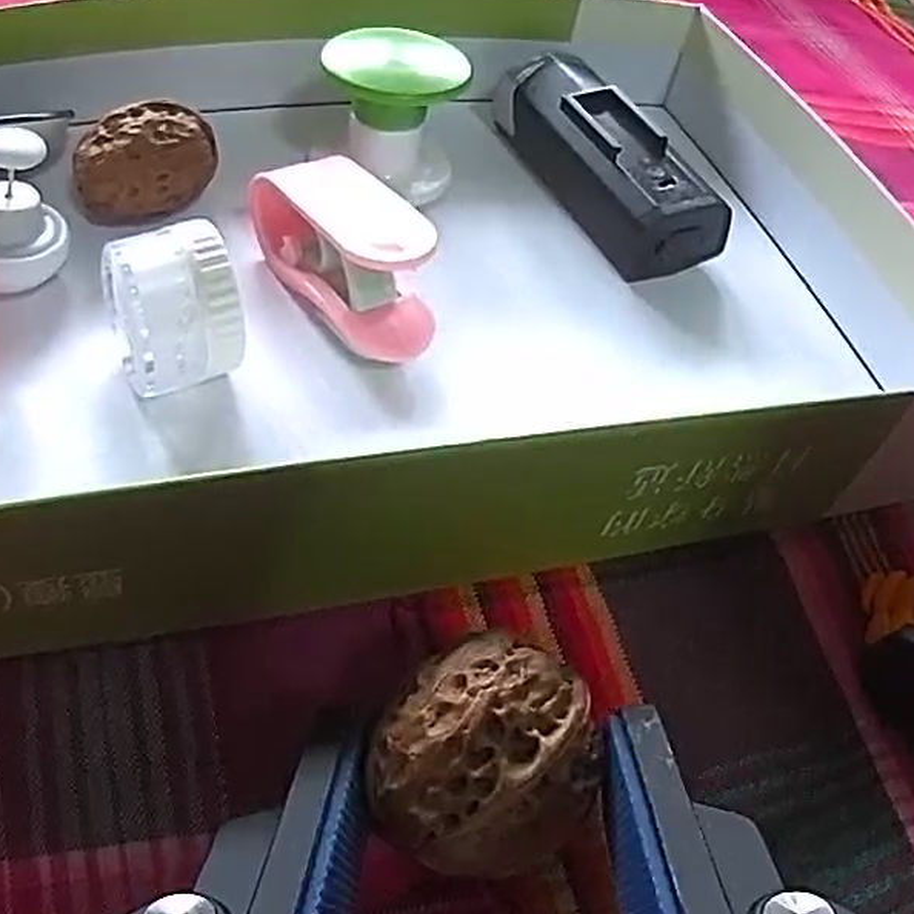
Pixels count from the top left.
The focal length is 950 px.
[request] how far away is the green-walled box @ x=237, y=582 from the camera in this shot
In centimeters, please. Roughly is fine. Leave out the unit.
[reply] 12
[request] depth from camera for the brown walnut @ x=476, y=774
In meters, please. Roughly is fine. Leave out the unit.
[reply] 0.11
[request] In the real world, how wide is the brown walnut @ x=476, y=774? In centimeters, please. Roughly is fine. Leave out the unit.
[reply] 3
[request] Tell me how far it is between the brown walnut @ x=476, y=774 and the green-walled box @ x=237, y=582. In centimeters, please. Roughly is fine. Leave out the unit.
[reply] 4
